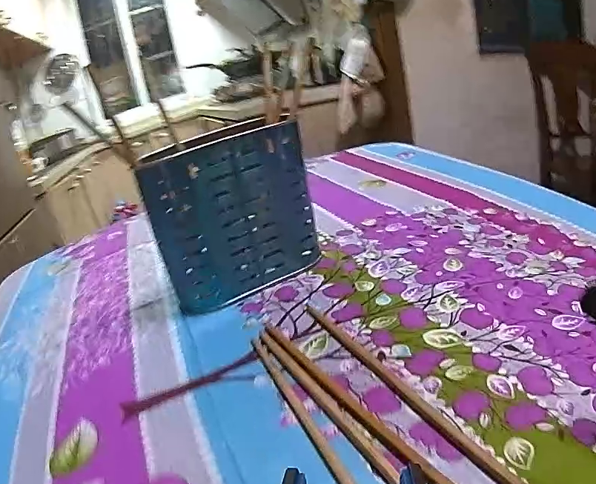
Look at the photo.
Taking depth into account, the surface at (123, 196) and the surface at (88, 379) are 118.8 in apart.
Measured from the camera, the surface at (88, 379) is 13.7 in away.
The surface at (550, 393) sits 9.0 in from the camera.
